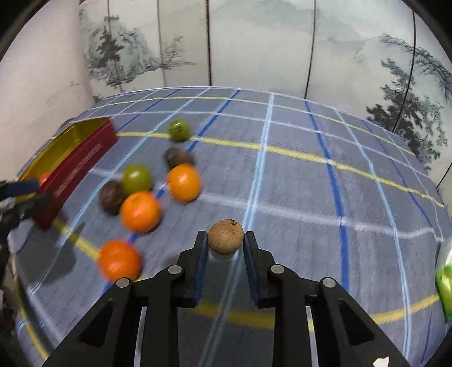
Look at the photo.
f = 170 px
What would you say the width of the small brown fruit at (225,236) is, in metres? 0.023 m
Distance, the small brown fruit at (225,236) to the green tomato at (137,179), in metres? 0.123 m
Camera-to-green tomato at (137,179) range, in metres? 0.172 m
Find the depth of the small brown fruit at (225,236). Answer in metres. 0.107 m
